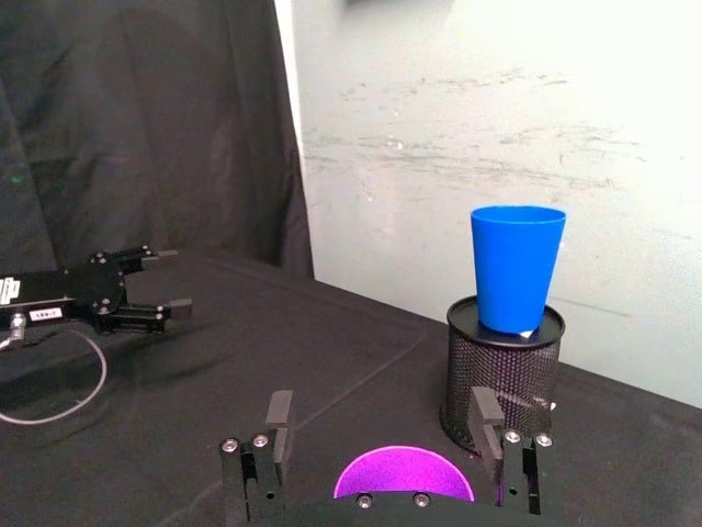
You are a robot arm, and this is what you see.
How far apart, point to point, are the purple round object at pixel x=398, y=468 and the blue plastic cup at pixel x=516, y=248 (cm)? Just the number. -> 15.4
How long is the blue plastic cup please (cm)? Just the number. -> 9.6
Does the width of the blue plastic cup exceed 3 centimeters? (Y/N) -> Y.
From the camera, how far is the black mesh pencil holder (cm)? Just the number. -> 29.7
